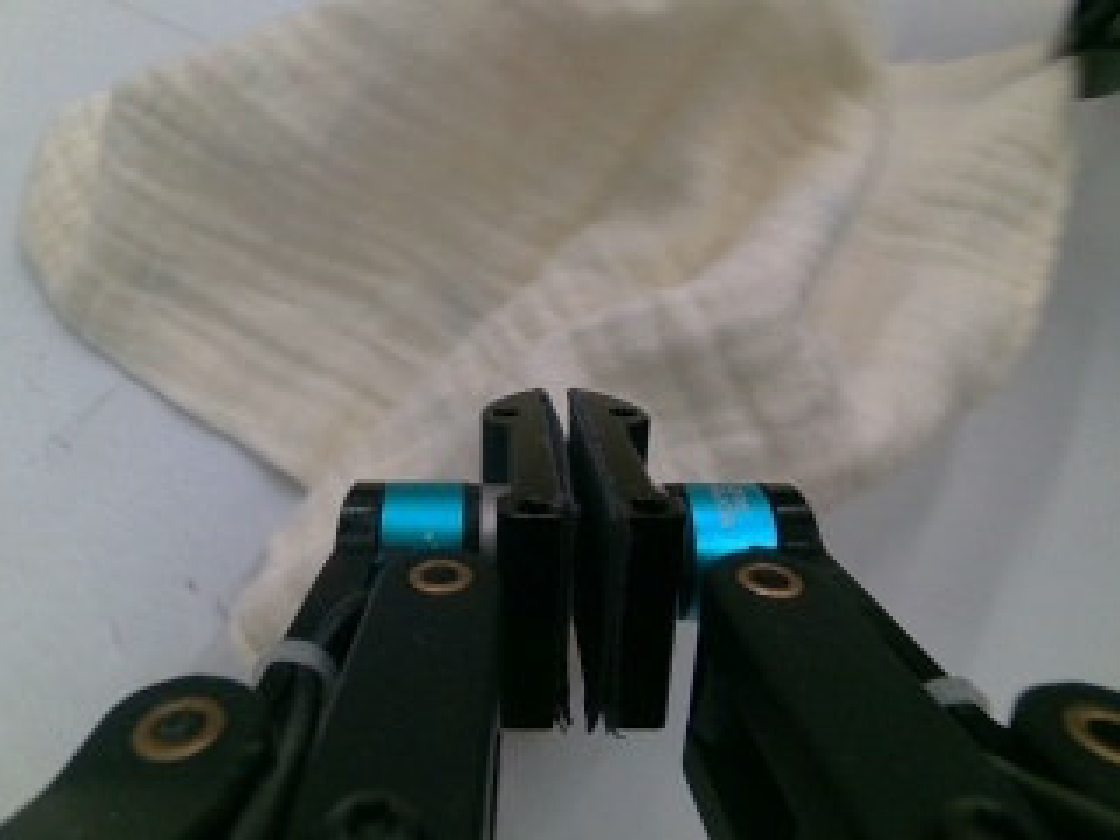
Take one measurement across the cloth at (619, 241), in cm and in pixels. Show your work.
True size: about 22.5 cm
Edge pixels: (126, 370), (1064, 126)
Apparent size = sqrt((1064 - 126)^2 + (370 - 126)^2) = 969 px
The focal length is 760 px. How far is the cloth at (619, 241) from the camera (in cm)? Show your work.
Distance from the camera = focal length * true size / apparent size = 760 * 22.5 / 969 = 17.6 cm
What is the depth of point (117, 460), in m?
0.171
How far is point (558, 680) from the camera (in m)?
0.082
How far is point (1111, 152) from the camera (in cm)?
24.7
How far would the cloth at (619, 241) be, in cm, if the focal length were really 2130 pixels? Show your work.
Distance from the camera = focal length * true size / apparent size = 2130 * 22.5 / 969 = 49.5 cm
